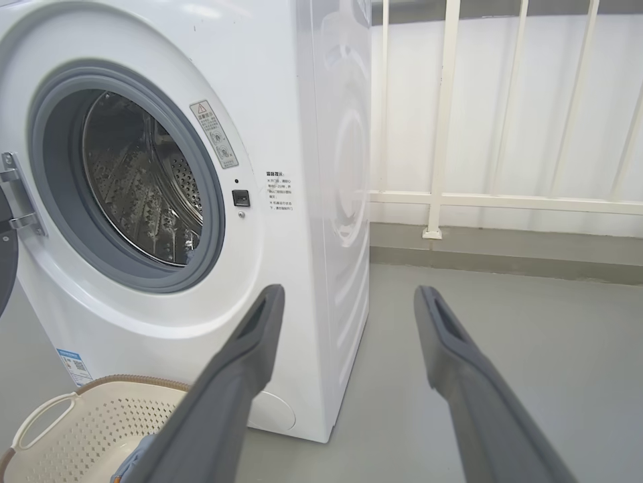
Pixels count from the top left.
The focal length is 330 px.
Distance of the surface at (42, 290) from the lens? In cm, please. Leave out the unit.
60.7
From where this photo was taken, how far away is the surface at (394, 135)? In cm, please. Leave out the unit.
118.3
Please compute the straight-line distance between the surface at (257, 108) and the surface at (313, 294). In cm, please. Leave out the unit.
23.3
By how much does the camera's distance to the surface at (33, 353) exceed its distance to the surface at (313, 294)? In cm, please. Leave out the unit.
44.1
the surface at (257, 108) vs the surface at (597, 321), which is further away
surface at (597, 321)
